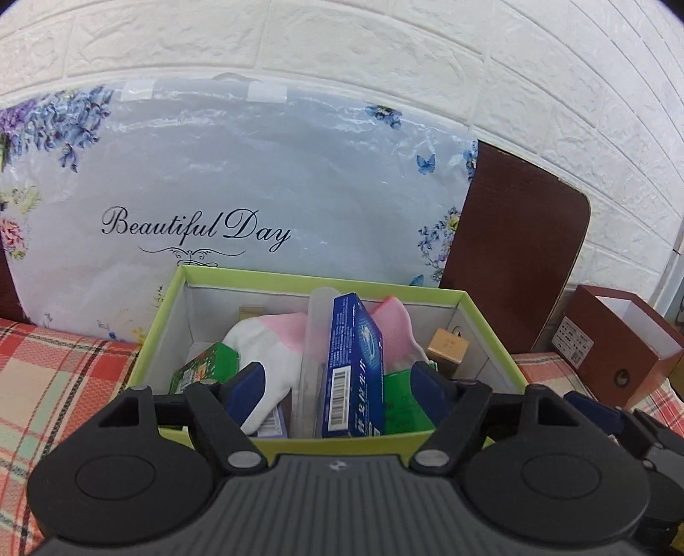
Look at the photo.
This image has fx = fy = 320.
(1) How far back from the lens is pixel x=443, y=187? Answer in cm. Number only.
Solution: 26.2
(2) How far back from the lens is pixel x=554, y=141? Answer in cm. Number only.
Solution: 27.4
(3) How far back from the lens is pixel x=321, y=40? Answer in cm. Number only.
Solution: 20.1
